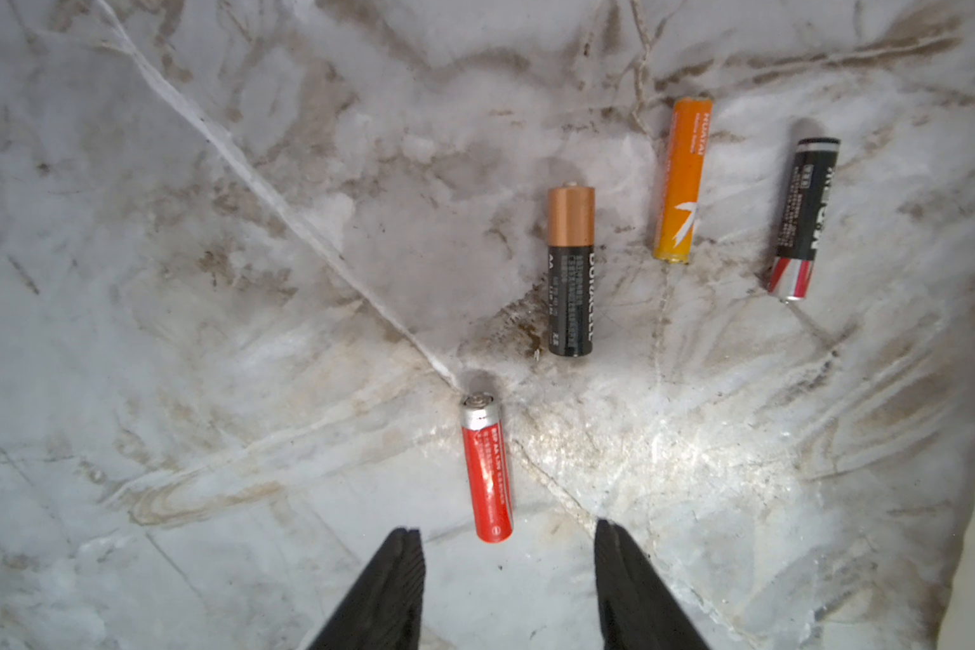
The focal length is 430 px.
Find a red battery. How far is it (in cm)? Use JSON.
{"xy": [477, 411], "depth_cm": 14.6}
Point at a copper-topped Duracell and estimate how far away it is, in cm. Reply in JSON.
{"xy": [570, 202], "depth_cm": 12.6}
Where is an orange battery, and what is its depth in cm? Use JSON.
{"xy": [693, 109], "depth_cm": 11.9}
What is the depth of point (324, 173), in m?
0.144
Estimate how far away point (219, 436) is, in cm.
16.9
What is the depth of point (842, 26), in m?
0.119
